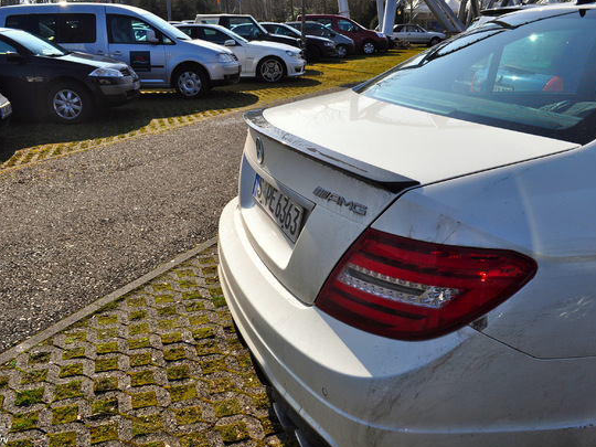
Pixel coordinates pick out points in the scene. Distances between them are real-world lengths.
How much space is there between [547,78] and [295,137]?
45.3 inches

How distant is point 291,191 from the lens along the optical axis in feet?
6.54

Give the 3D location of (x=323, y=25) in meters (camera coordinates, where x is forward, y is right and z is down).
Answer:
(24.49, 1.15, -8.75)

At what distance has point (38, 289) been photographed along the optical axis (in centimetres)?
351

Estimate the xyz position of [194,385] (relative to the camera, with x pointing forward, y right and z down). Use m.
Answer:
(2.65, -0.50, 0.78)

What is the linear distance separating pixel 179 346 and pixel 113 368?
358mm

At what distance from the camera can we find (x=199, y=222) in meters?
4.75

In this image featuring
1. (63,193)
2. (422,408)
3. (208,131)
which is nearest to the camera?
(422,408)

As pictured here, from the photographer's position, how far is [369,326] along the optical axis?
1.59 meters

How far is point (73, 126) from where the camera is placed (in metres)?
9.08

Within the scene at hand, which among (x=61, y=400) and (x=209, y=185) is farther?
(x=209, y=185)

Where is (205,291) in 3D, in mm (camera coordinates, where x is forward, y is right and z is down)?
(3549, -593, 440)

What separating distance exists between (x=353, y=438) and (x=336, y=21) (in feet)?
87.6

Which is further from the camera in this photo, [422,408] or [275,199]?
[275,199]

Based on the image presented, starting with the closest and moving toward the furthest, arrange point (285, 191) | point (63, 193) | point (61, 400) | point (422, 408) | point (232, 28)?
1. point (422, 408)
2. point (285, 191)
3. point (61, 400)
4. point (63, 193)
5. point (232, 28)

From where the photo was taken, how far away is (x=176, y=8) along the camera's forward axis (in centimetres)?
5252

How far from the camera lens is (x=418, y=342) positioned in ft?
4.97

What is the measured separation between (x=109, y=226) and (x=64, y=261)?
2.33 feet

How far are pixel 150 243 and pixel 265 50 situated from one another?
10.9m

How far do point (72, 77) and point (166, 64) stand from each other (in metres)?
2.82

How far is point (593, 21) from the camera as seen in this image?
8.25 feet

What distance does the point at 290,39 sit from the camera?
1941cm

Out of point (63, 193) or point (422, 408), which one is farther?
point (63, 193)
